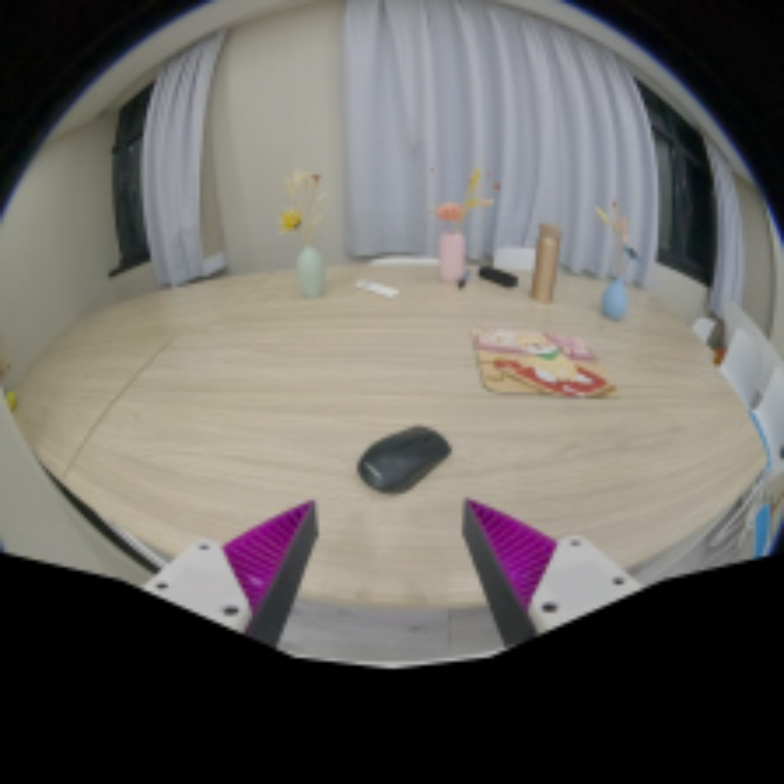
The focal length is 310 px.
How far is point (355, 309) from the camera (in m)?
0.69
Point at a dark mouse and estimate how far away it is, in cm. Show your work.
Pixel: (393, 463)
Endpoints: (385, 438), (420, 478)
Size in pixels = sqrt((420 - 385)^2 + (478 - 438)^2) = 53 px
Real size: about 5.6 cm
Depth = focal length * real size / size in pixels = 310 * 5.6 / 53 = 32.8 cm
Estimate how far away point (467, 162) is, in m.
1.01
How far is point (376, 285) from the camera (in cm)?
78.8
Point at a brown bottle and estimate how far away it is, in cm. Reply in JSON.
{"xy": [547, 246], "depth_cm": 63.8}
